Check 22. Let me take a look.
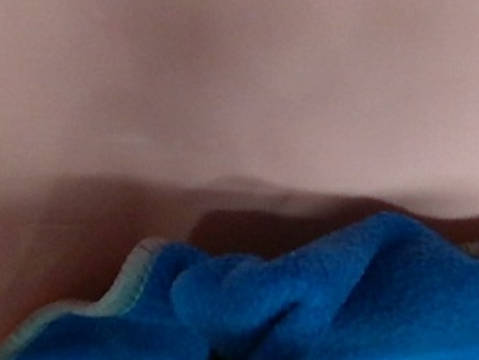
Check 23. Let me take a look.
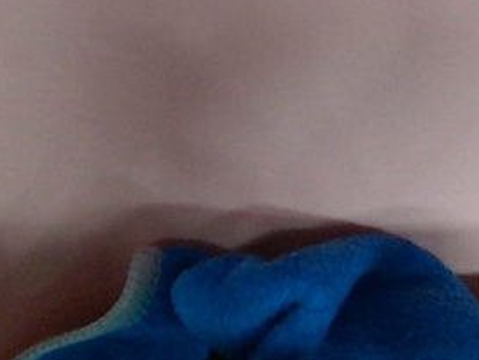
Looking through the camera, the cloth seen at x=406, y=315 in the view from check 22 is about 15 cm away.
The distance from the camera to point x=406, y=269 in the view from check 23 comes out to 15 cm.
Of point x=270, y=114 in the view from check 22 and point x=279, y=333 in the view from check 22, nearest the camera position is point x=279, y=333 in the view from check 22.
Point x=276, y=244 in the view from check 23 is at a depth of 16 cm.
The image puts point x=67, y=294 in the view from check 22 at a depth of 19 cm.
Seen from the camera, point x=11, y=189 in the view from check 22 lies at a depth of 17 cm.
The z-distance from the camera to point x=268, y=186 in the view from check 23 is 15 cm.
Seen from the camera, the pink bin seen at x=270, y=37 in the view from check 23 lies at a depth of 13 cm.
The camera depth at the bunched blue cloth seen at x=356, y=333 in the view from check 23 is 14 cm.
